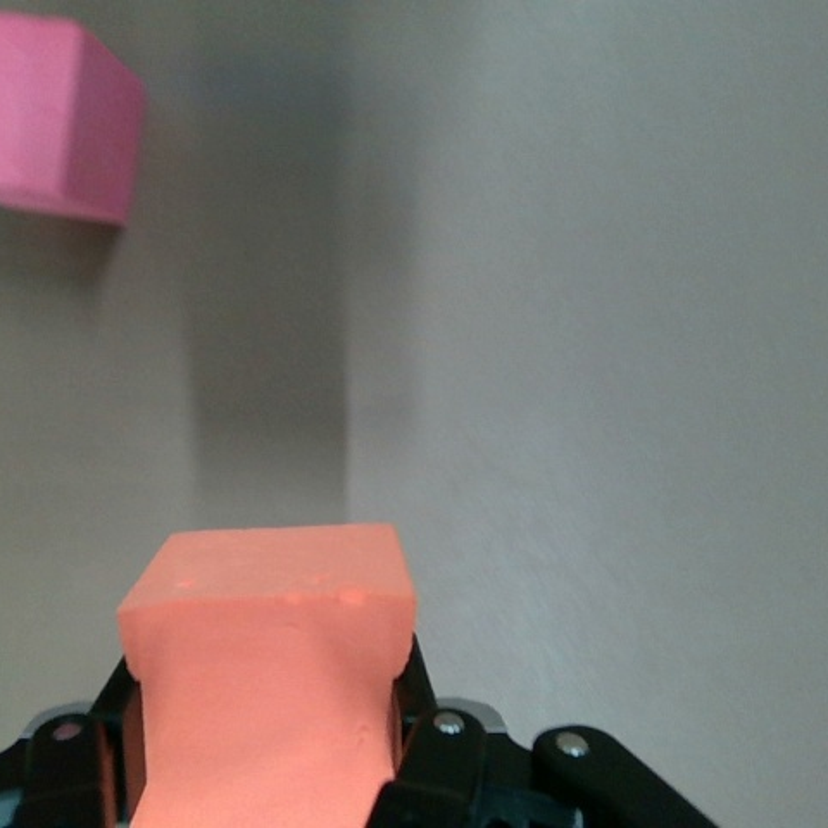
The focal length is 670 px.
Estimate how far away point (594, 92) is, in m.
0.264
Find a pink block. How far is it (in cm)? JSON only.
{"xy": [26, 121], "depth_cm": 22.9}
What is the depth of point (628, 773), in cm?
9.9
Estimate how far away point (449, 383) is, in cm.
28.2
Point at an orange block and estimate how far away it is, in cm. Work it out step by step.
Pixel: (268, 637)
Edges: (137, 676), (394, 676)
Span in the image = 394 - 137 = 257 px
Actual span ≈ 5.2 cm
Depth = focal length × actual span / span in the image = 670 × 5.2 / 257 = 13.6 cm
